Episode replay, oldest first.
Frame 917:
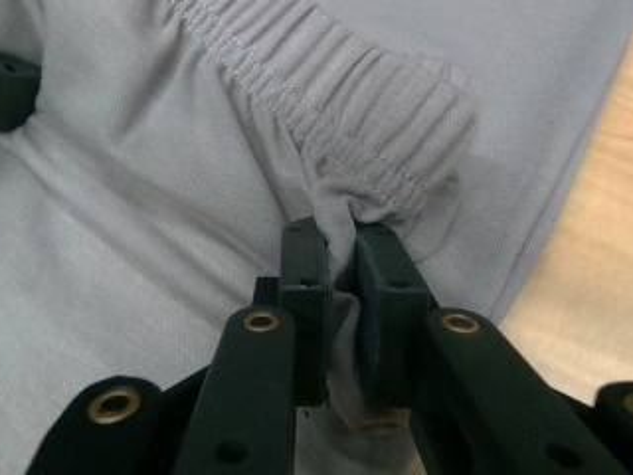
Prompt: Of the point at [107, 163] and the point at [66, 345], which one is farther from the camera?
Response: point at [107, 163]

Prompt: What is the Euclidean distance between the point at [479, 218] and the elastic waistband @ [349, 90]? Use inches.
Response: 1.8

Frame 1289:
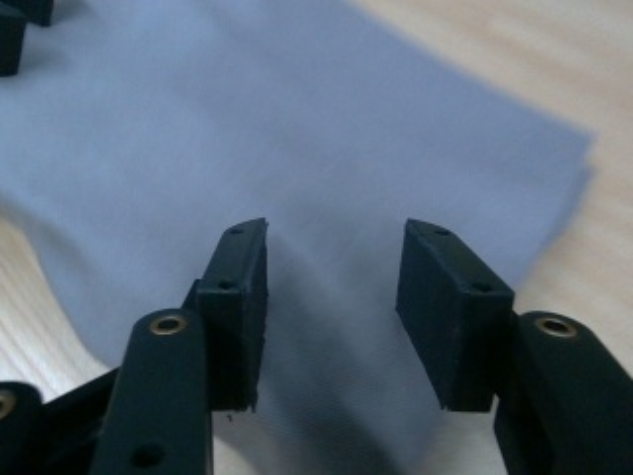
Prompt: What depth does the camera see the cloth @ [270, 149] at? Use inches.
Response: 5.4

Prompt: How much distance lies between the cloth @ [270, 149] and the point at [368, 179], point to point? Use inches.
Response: 1.3

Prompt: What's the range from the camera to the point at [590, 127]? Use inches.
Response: 7.6

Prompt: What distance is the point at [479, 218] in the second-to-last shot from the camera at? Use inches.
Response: 4.1

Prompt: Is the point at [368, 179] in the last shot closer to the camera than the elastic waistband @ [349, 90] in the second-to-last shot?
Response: no

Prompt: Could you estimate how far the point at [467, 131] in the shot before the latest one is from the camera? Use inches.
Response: 4.4

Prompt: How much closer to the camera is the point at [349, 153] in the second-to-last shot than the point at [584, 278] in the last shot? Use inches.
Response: 2.0

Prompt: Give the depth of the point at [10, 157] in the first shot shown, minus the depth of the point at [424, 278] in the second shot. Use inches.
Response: 1.5

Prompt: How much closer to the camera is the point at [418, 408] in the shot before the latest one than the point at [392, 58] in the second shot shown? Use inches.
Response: 4.0

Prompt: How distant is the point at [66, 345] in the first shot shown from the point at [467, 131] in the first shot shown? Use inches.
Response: 4.3

